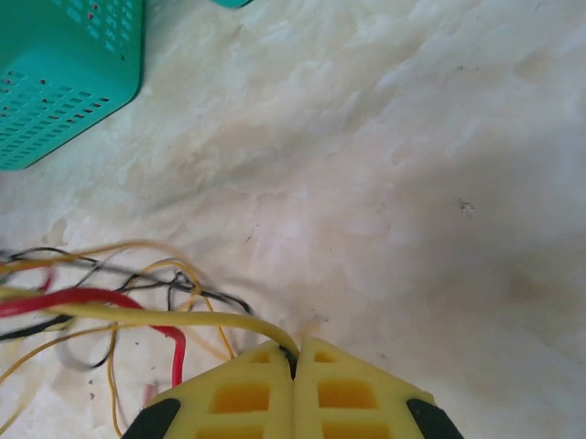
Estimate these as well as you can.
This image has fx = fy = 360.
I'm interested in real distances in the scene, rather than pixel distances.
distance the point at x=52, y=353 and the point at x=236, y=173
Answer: 0.200 m
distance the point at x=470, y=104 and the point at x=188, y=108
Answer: 0.170 m
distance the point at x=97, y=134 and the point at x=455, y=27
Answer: 0.268 m
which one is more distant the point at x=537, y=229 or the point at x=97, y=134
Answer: the point at x=97, y=134
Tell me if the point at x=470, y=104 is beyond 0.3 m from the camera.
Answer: nope
